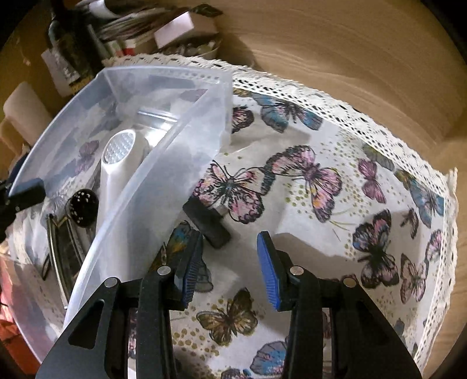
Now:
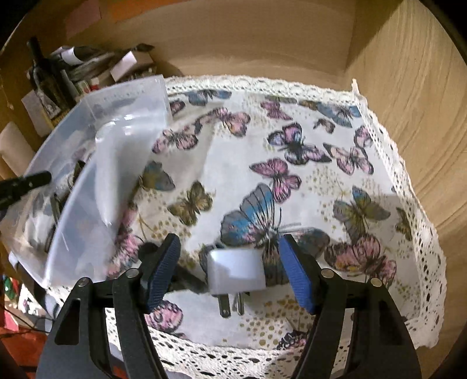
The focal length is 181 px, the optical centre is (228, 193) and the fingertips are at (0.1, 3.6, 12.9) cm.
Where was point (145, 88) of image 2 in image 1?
[197, 82]
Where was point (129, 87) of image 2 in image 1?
[171, 72]
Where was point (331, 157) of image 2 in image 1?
[400, 278]
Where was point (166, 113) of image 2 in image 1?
[223, 134]
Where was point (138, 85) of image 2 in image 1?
[185, 74]
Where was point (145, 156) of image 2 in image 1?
[177, 205]
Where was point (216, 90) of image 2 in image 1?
[302, 109]
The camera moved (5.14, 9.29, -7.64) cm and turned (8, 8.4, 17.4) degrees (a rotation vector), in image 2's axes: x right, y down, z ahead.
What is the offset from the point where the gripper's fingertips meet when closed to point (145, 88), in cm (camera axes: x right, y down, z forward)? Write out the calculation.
In image 1: (197, 82)
Lens distortion: too large to triangulate
Depth by eye ~ 20.1 cm
Right of the camera ~ -11.6 cm
Down from the camera ~ -14.6 cm
Offset = (right, down, depth) - fingertips = (-11.6, -14.6, 20.1) - (0.1, 3.6, 12.9) = (-11.7, -18.2, 7.2) cm
Is that point where the fingertips would close? no
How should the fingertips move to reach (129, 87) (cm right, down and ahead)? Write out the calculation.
In image 1: (171, 72)
Lens distortion: too large to triangulate
Depth by eye ~ 19.6 cm
Right of the camera ~ -14.2 cm
Down from the camera ~ -15.2 cm
Offset = (right, down, depth) - fingertips = (-14.2, -15.2, 19.6) - (0.1, 3.6, 12.9) = (-14.3, -18.8, 6.7) cm
Is that point where the fingertips would close? no
